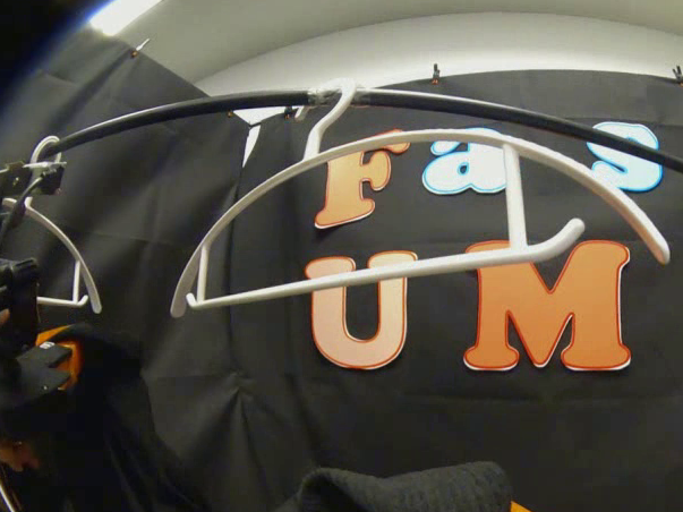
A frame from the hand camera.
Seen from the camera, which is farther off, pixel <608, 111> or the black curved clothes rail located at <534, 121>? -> pixel <608, 111>
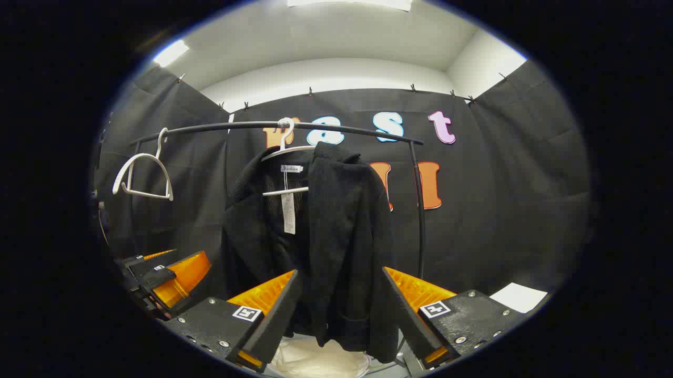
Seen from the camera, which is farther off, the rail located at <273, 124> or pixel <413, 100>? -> pixel <413, 100>
